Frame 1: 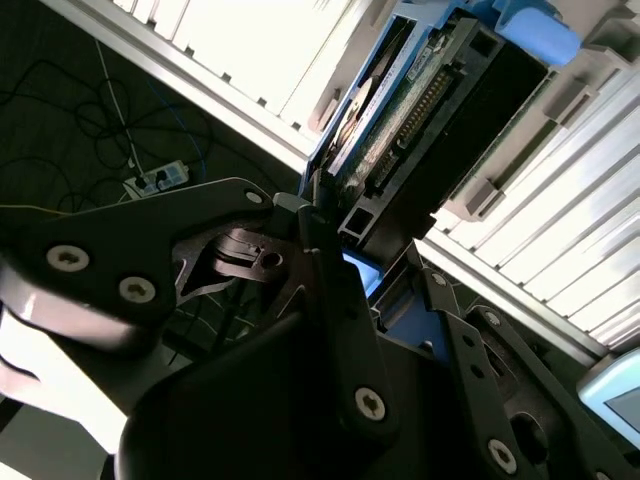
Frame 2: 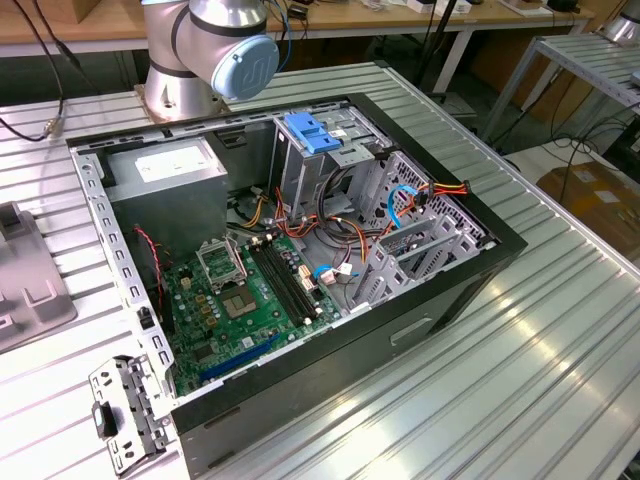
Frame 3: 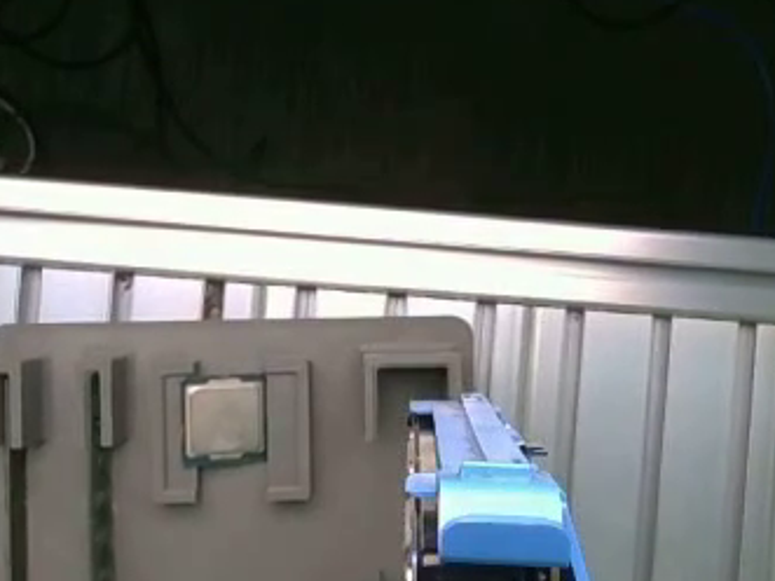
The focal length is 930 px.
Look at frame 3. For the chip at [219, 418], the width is 3.3 cm.
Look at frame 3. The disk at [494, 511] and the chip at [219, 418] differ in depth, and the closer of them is the disk.
